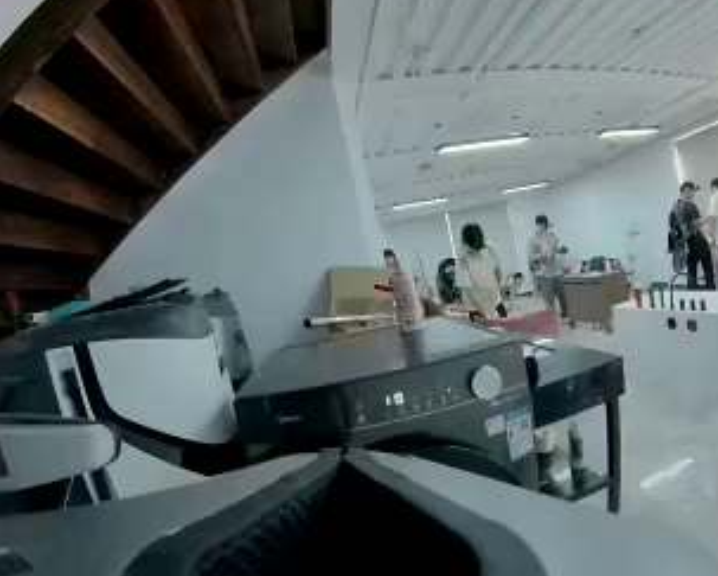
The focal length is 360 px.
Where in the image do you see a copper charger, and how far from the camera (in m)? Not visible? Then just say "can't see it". can't see it
From the camera, how far is pixel <636, 252> in m? ~4.29 m
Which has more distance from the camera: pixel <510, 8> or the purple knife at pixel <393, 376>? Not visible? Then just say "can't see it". can't see it
